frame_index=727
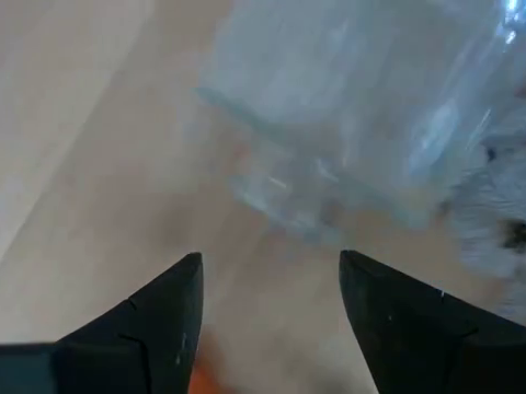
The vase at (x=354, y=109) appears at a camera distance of 11.2 cm.
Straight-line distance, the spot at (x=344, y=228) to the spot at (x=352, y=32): 6.0 cm.
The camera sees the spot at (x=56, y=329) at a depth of 11.7 cm.
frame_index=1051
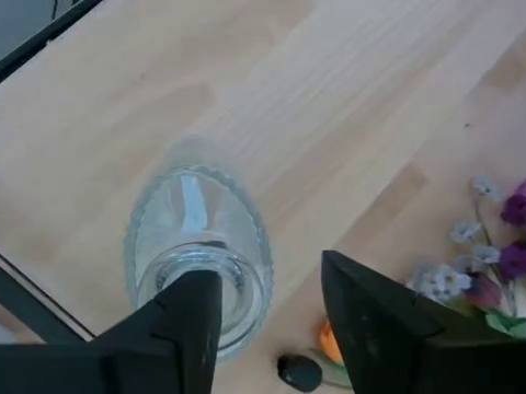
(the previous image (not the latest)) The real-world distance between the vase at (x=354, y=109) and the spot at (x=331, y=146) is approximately 1.3 cm.
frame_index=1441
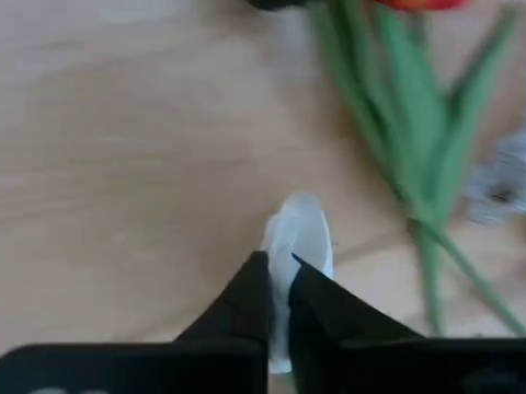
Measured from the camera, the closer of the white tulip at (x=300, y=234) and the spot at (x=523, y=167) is the white tulip at (x=300, y=234).
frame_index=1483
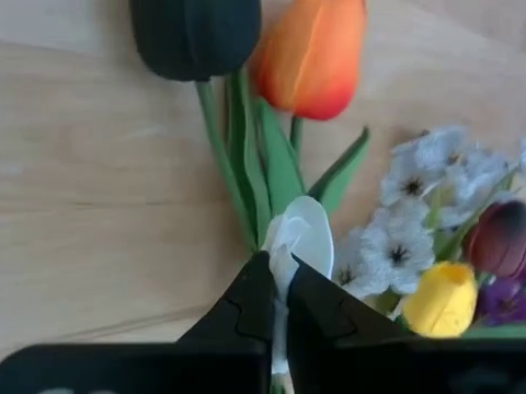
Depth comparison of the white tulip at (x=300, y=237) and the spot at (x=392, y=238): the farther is the spot at (x=392, y=238).
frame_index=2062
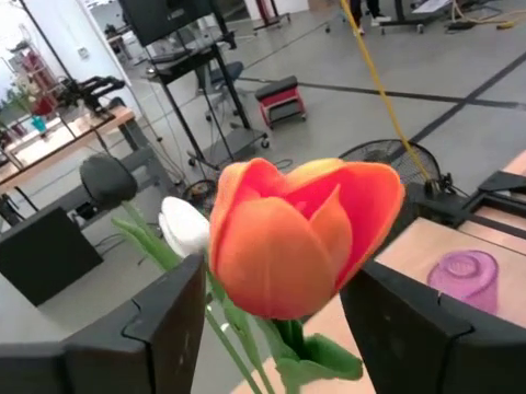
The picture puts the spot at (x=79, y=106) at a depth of 259.9 cm.
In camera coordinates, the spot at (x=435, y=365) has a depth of 6.3 cm.
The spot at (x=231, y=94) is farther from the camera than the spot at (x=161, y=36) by 82.5 cm.
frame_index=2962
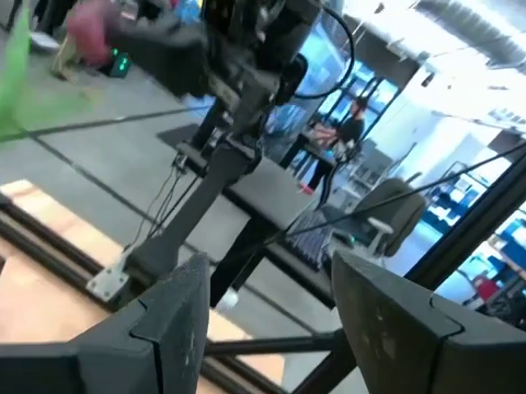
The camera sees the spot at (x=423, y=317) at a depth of 6.6 cm.
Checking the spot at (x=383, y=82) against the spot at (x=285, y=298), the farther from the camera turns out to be the spot at (x=383, y=82).
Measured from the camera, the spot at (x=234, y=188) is 119.0 cm away.
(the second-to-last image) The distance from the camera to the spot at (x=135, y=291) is 213.4 cm.
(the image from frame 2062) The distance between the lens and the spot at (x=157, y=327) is 6.1 cm.
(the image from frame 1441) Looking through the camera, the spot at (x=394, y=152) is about 12.8 cm away.
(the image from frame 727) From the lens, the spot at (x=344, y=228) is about 11.6 cm away.
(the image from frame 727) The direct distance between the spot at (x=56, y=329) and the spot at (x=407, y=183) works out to 12.7 cm.
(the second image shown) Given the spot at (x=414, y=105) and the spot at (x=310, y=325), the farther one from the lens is the spot at (x=310, y=325).
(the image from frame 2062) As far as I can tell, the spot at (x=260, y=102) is 331.3 cm from the camera.
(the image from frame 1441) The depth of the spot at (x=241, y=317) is 6.5 cm.
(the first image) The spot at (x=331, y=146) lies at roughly 11.3 cm from the camera.
